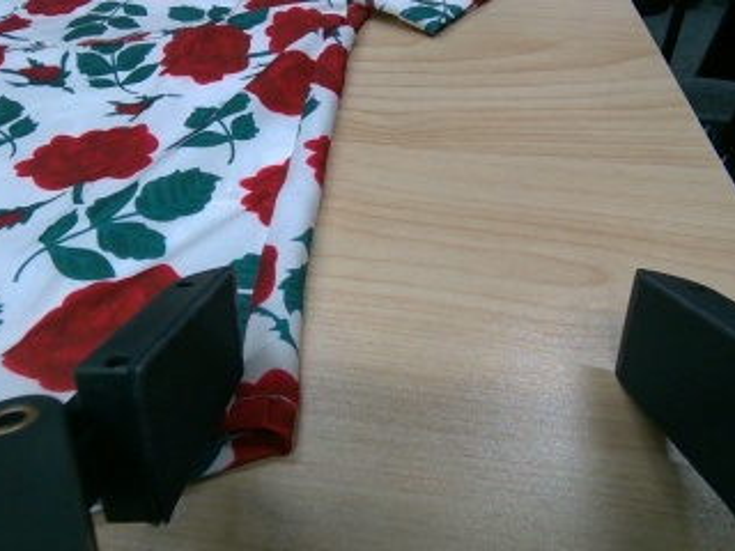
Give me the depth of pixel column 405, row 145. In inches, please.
About 6.2 inches
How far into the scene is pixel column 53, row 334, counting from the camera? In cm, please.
About 10.9 centimetres
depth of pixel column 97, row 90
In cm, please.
About 18.2 centimetres
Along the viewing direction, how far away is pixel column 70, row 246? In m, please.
About 0.128 metres
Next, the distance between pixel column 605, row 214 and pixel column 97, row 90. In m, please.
About 0.177 metres
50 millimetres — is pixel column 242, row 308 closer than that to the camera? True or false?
False
